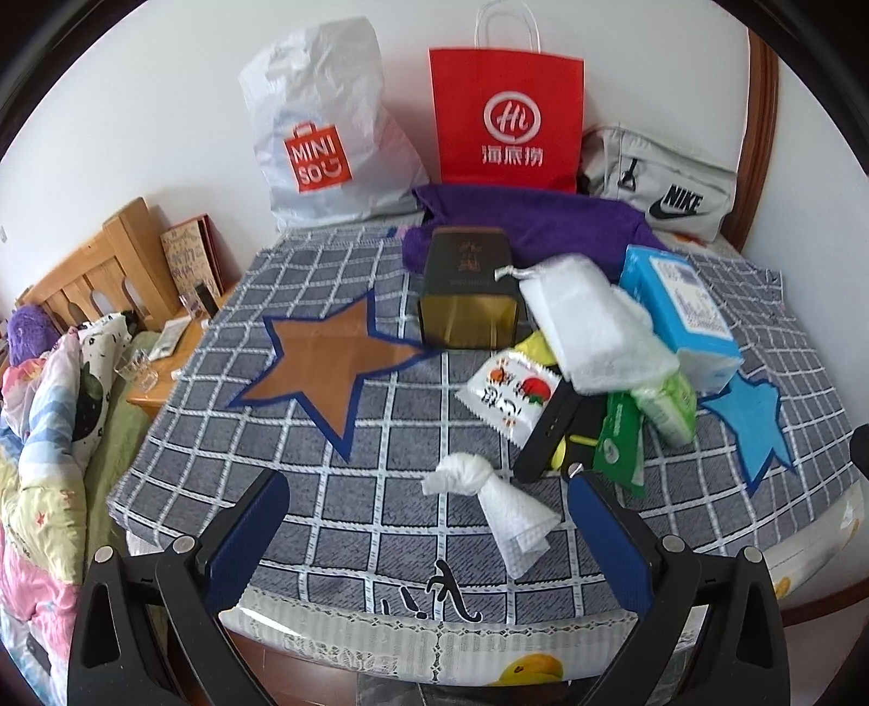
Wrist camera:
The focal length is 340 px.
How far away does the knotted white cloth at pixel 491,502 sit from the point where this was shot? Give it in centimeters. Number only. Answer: 19.2
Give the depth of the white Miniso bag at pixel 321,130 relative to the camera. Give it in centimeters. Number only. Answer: 32.7
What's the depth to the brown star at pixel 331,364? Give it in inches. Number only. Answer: 11.5
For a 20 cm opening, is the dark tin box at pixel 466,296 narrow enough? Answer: yes
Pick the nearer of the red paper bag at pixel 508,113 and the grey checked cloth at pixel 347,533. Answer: grey checked cloth
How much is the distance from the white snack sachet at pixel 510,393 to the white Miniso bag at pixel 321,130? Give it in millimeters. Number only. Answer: 396
